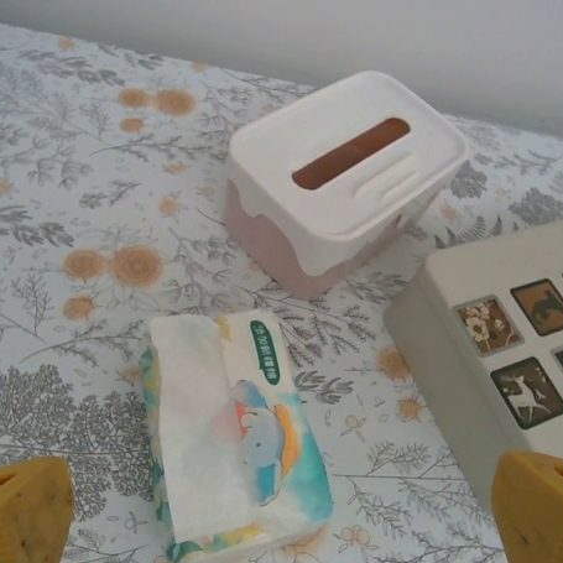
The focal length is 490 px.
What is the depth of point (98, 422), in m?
0.329
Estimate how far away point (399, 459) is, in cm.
35.4
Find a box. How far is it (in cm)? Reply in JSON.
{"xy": [333, 172], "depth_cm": 36.8}
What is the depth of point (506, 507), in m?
0.090
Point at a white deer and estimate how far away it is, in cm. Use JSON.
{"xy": [526, 399], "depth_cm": 30.1}
